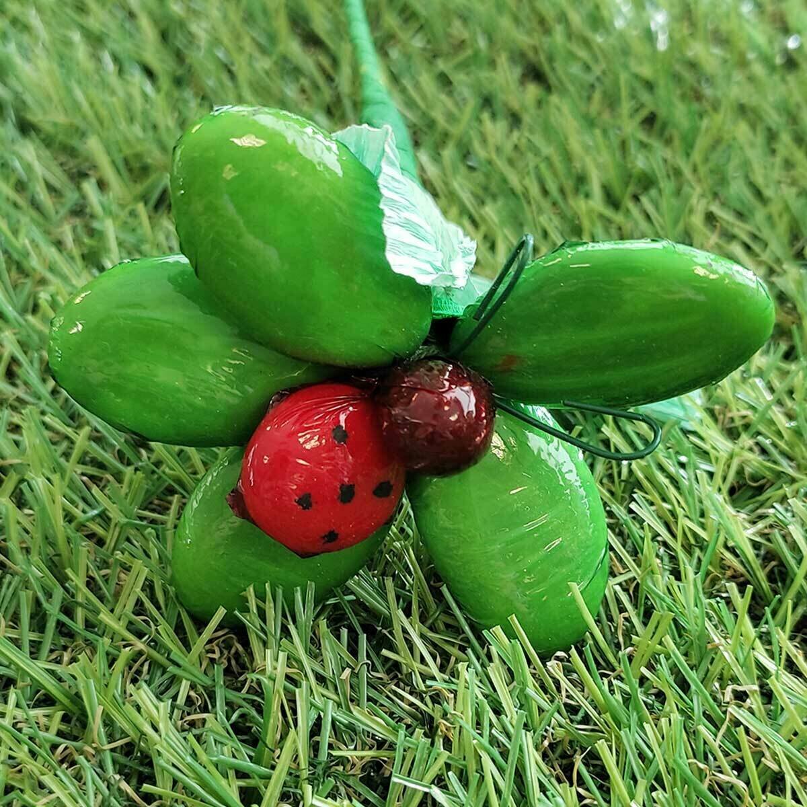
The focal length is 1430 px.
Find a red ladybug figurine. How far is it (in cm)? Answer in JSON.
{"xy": [321, 471], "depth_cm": 12.9}
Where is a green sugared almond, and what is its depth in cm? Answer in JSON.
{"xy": [620, 325], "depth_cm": 12.8}
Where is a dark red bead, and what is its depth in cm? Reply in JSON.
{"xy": [436, 415], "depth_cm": 12.8}
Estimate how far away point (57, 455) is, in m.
0.170
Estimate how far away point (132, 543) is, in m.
0.161
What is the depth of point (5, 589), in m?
0.153
